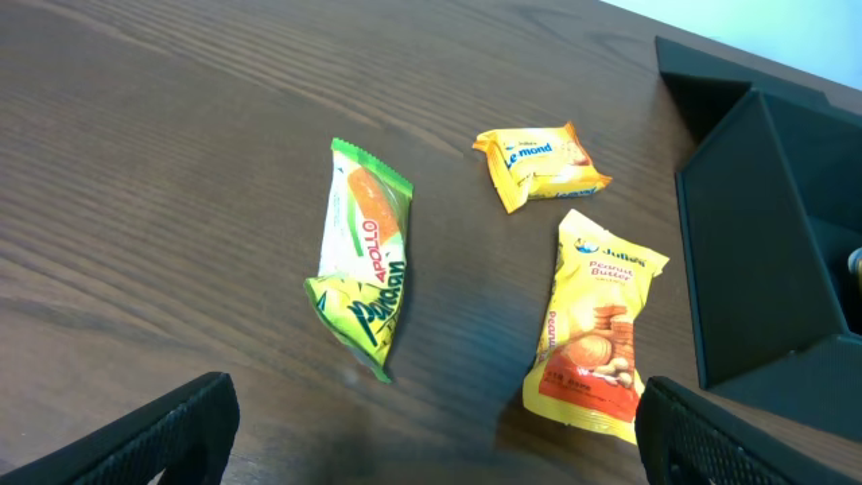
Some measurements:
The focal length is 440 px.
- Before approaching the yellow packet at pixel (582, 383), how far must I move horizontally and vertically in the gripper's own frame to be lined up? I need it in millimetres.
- Right by 68 mm; down by 72 mm.
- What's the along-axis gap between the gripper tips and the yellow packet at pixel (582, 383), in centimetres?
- 7.9 cm.
